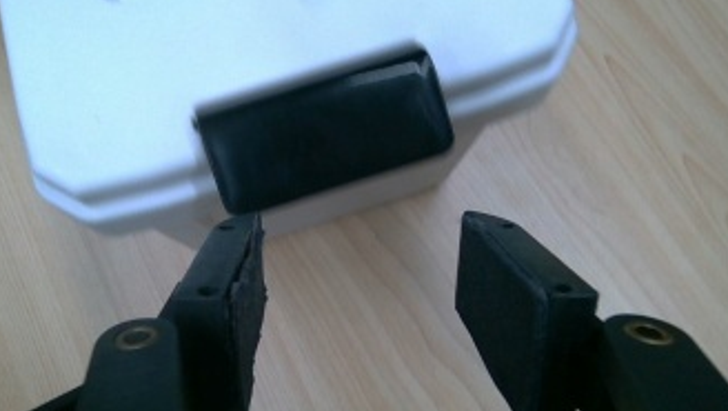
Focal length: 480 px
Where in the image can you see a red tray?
This image doesn't seem to have a red tray in it.
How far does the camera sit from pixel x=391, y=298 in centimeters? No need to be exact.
27cm.
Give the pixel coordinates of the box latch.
x=327, y=143
